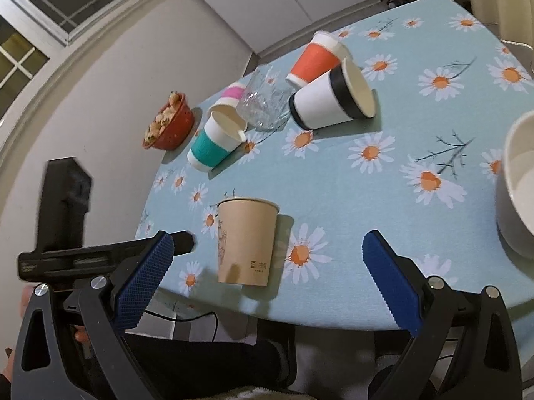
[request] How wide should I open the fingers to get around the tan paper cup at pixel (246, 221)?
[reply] 5.7 centimeters.
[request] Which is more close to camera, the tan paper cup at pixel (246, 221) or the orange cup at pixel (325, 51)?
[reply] The tan paper cup.
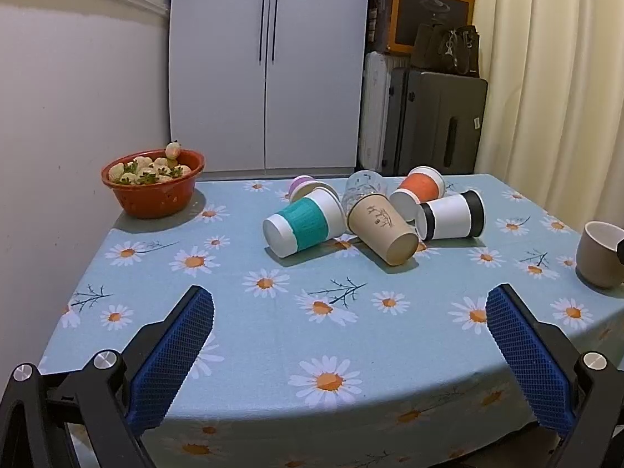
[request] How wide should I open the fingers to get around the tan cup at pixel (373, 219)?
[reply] 5.7 centimeters.
